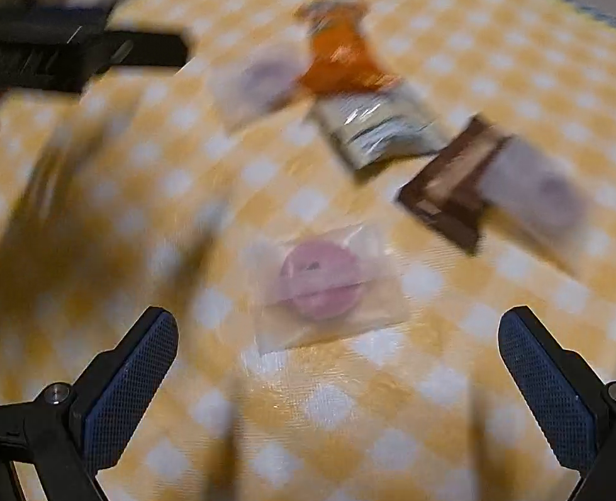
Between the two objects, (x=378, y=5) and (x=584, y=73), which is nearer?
(x=584, y=73)

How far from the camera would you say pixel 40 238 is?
22.5cm

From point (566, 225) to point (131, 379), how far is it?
0.223 meters

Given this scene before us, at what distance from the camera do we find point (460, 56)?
0.260 metres

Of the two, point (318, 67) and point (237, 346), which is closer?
point (237, 346)

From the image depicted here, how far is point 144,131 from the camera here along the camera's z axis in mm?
253

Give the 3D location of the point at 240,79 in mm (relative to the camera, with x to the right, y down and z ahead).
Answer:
(-53, -126, 265)

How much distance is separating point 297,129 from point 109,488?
0.247 m

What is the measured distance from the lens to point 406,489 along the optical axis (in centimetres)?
15.2

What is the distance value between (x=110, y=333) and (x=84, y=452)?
0.489 ft

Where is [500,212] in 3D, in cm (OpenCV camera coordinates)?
(11.1, -2.0, 20.3)

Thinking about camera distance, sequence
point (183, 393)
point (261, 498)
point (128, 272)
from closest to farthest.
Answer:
point (261, 498) < point (183, 393) < point (128, 272)

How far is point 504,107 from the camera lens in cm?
23.5

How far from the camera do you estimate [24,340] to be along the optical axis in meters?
0.196

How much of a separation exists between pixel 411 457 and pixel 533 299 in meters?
0.103

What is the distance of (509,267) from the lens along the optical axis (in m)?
0.191

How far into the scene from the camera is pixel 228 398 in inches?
7.10

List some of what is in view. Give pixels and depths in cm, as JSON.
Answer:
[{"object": "pink round sweet", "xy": [323, 282], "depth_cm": 20.0}]
